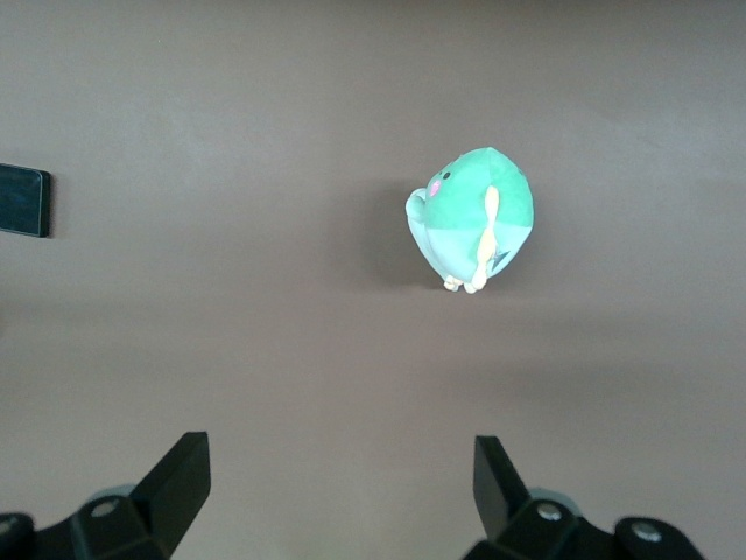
Prompt: What's the forward offset of the plush from the fingertips along the tool axis? Use m.
Response: 0.249 metres

Prompt: left/right + up/down from the gripper axis to the plush
Use m.
Response: right by 0.097 metres, up by 0.088 metres

